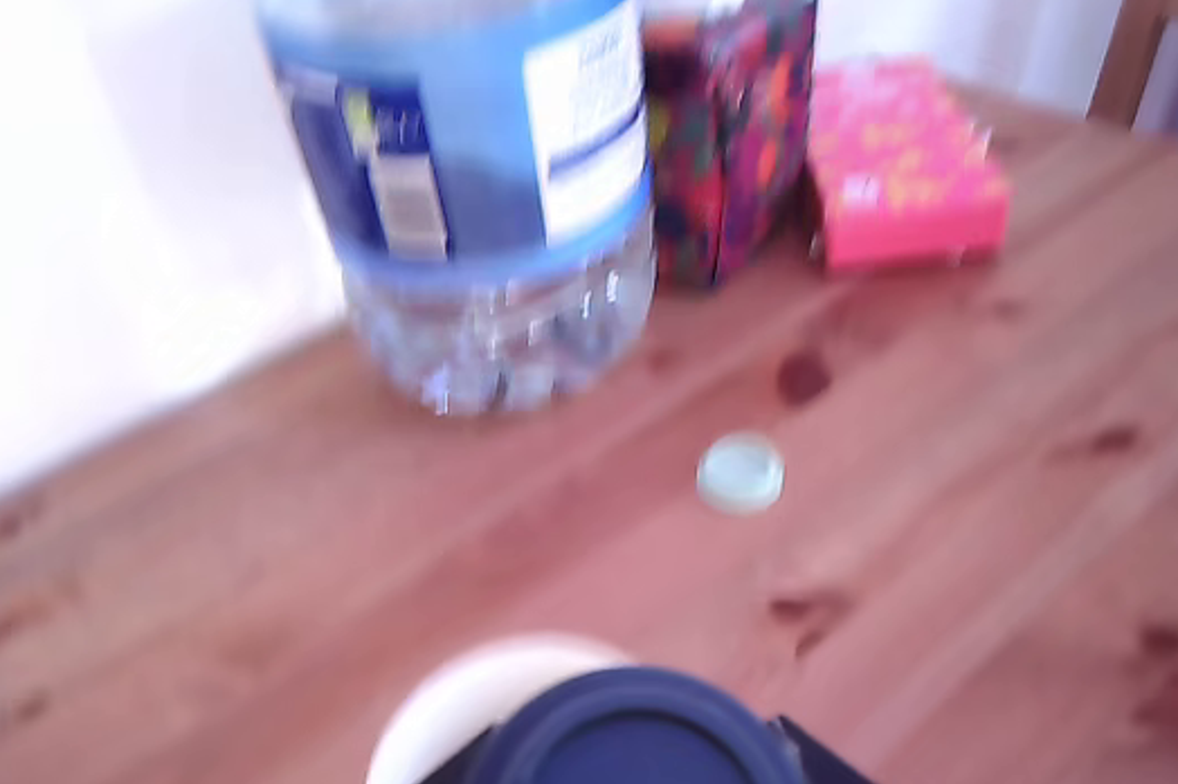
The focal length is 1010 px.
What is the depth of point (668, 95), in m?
0.475
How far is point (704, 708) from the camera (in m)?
0.100
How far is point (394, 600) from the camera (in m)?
0.411
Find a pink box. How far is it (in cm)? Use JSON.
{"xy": [909, 183], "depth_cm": 52.7}
